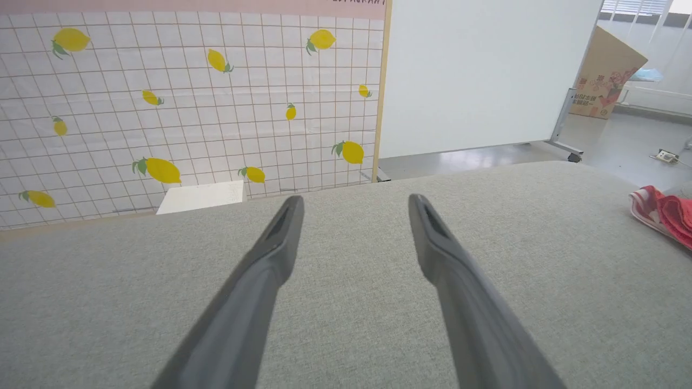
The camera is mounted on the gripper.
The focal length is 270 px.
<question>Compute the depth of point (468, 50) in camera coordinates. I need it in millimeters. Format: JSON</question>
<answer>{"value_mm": 1100}</answer>
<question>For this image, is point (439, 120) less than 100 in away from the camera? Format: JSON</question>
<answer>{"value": true}</answer>
